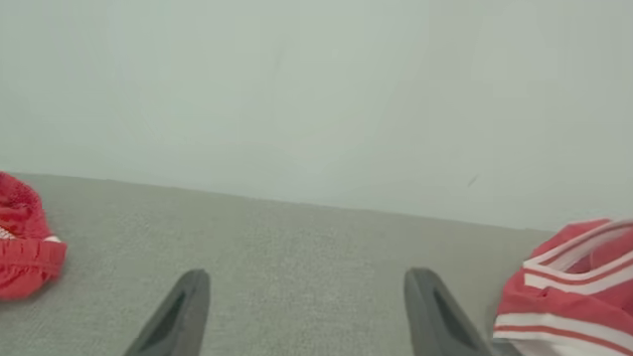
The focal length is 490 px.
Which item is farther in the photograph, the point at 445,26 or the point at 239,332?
the point at 445,26

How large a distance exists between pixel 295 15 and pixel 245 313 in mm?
408

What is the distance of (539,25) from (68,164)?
1.996 ft

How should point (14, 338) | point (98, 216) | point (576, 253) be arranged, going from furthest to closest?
point (98, 216) → point (576, 253) → point (14, 338)

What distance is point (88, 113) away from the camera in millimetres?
625

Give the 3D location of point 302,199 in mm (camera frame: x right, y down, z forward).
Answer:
(-19, 30, 672)

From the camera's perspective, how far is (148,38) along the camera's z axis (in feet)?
1.98

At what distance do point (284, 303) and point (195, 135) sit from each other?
37.9 cm

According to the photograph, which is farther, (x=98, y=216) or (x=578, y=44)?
(x=578, y=44)

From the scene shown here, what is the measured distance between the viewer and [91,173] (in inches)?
25.54

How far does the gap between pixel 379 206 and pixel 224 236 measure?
0.33 meters

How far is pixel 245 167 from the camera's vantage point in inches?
25.76

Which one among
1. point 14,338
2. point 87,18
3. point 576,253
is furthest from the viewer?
point 87,18

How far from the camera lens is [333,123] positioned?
2.106ft

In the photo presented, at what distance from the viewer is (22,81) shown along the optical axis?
2.002ft

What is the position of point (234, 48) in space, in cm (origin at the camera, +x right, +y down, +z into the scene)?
(-9.7, -15.0, 61.1)

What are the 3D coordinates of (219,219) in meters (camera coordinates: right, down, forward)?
(-0.083, 0.036, 0.419)

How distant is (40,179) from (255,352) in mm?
338

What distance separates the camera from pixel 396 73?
2.056 ft

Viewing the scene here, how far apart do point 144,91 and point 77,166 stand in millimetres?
139

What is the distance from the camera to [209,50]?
0.61m

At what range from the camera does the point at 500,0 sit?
0.60 meters
